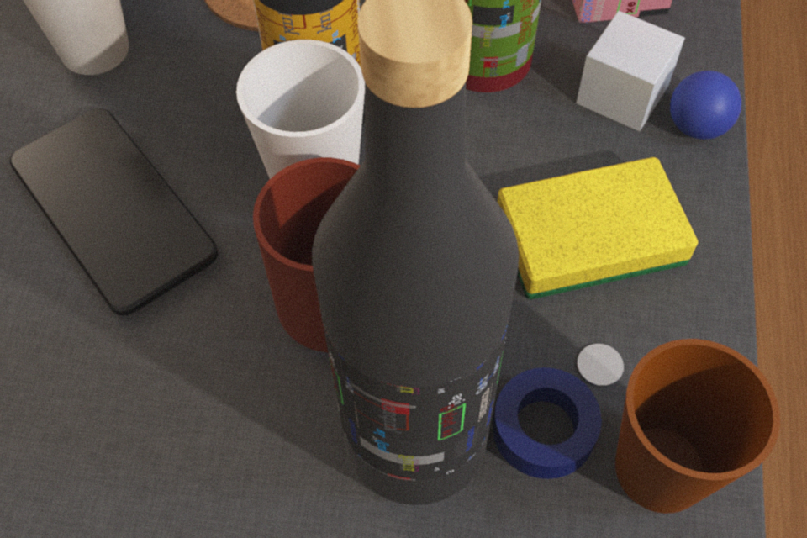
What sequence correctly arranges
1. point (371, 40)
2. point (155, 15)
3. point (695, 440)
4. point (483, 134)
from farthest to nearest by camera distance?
point (155, 15) > point (483, 134) > point (695, 440) > point (371, 40)

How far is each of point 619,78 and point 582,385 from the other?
203mm

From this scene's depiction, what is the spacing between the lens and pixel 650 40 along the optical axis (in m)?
0.588

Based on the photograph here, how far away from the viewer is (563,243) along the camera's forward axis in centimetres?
53.7

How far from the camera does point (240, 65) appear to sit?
0.643m

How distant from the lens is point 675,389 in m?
0.468

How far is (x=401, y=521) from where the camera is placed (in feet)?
1.576

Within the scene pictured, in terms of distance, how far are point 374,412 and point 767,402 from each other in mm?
181

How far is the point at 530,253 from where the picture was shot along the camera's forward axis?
1.750 feet

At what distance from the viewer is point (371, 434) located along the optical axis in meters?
0.412

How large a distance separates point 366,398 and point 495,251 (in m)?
0.094

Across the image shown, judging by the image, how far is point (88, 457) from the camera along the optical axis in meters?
0.500

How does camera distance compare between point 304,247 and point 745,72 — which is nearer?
point 304,247

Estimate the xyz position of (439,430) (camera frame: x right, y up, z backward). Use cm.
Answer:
(1.5, -6.9, -39.8)

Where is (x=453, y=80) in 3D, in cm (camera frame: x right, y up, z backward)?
(1.3, 5.0, -25.0)

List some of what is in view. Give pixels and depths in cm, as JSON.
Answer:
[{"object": "cup", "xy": [693, 424], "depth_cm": 48.5}]

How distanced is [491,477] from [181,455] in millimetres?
165
